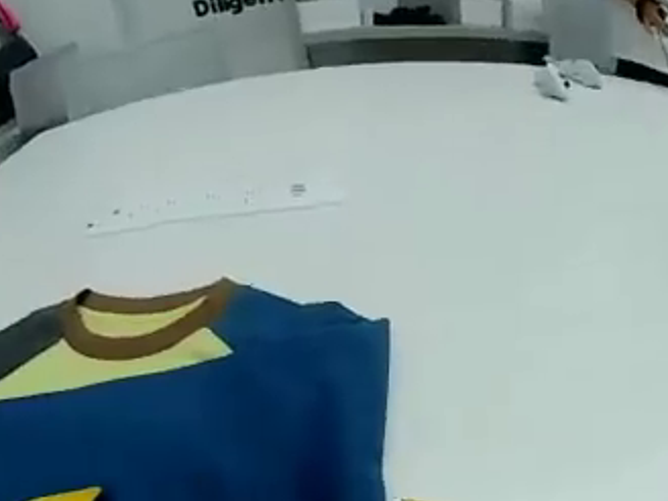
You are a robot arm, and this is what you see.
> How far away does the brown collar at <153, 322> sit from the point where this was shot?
27.7 centimetres.
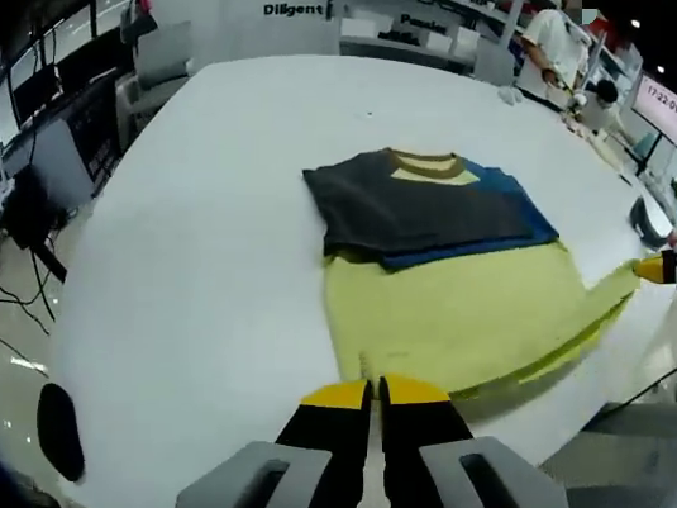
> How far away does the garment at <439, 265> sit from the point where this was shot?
26.7 centimetres.
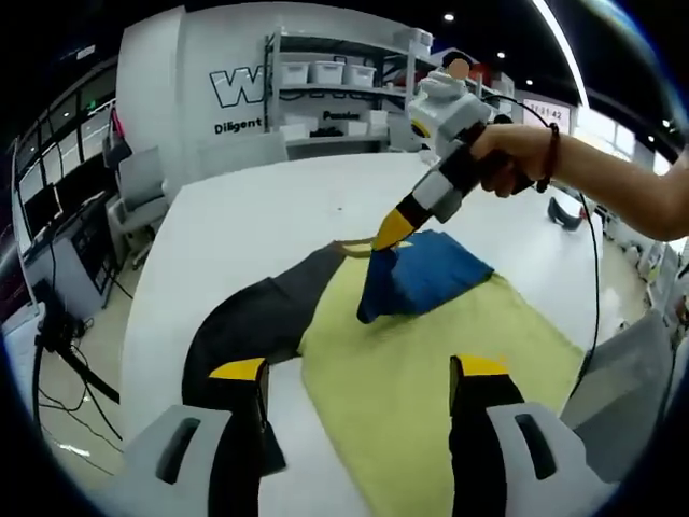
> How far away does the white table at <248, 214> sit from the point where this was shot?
51.8 centimetres.
